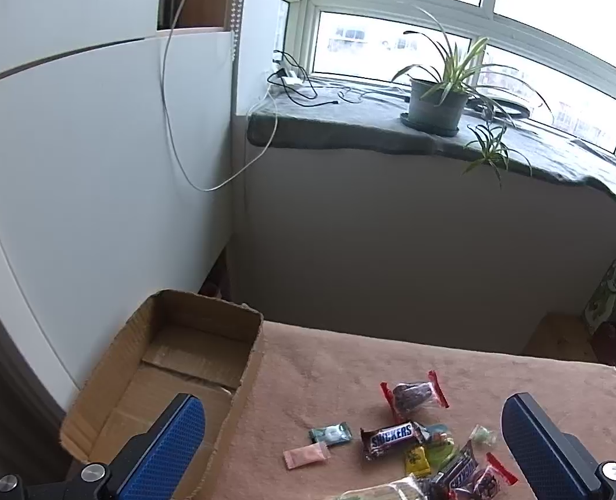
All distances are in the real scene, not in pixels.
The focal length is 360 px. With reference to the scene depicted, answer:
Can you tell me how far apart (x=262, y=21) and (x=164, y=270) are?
657mm

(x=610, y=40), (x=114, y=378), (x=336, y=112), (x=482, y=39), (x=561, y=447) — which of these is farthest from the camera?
(x=610, y=40)

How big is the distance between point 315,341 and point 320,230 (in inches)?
17.47

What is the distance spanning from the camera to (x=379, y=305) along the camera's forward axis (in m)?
1.00

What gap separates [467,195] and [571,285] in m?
0.47

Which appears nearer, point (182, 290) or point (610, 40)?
point (182, 290)

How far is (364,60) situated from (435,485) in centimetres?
146.3

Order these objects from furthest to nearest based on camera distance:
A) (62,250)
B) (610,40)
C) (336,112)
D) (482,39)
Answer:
(610,40) → (336,112) → (482,39) → (62,250)

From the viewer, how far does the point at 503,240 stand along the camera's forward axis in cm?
81.8

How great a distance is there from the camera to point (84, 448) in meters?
0.30

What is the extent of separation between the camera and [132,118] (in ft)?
1.34

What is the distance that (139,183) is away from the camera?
460 millimetres

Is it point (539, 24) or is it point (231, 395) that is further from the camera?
point (539, 24)

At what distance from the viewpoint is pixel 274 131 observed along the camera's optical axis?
76.4 centimetres

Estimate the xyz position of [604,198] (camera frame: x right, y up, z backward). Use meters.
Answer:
(0.754, 0.164, -0.686)

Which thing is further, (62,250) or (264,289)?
(264,289)

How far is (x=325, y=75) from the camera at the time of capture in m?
1.38

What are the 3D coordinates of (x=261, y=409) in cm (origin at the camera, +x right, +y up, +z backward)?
(-5.9, -18.6, -39.2)

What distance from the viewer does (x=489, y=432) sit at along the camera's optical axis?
354mm

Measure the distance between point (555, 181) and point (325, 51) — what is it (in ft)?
3.45

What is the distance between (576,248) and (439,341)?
518 mm

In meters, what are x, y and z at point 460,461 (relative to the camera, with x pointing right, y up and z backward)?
(0.161, -0.227, -0.312)

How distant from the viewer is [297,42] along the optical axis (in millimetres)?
1267
